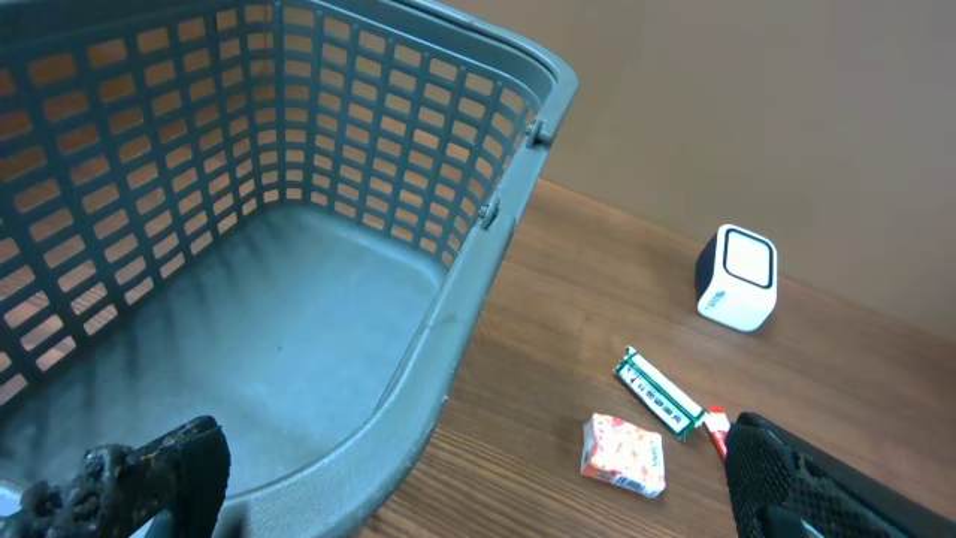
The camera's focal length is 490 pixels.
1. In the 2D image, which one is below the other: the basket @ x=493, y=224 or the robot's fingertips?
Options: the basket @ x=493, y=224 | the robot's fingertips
the robot's fingertips
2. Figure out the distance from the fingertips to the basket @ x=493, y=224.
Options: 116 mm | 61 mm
116 mm
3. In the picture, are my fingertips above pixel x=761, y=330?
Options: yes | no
no
